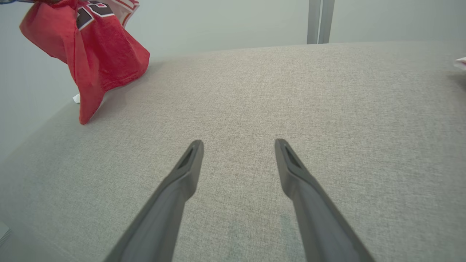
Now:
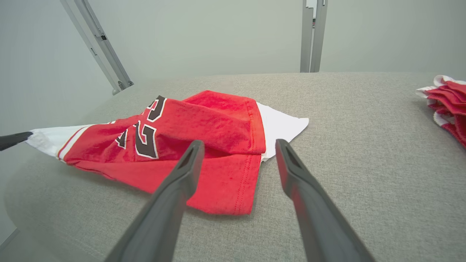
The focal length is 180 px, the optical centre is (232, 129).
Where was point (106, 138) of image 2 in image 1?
moved
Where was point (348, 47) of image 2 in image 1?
[363, 14]
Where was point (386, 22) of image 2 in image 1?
out of view
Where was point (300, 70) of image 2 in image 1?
[308, 43]
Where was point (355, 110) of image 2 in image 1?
[378, 87]
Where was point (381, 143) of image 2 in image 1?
[414, 128]
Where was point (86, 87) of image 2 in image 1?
hidden
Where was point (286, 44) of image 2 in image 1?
[291, 13]
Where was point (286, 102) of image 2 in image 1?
[292, 78]
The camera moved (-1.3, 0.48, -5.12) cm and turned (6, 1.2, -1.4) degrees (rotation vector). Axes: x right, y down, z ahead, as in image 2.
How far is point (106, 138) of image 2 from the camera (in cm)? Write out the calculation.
Same point in image 1: it moved, so can't triangulate
Estimated depth ≈ 28.0 cm
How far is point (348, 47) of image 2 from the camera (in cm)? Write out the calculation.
Same point in image 1: (363, 14)
Lens distortion: too large to triangulate
Estimated depth ≈ 63.1 cm
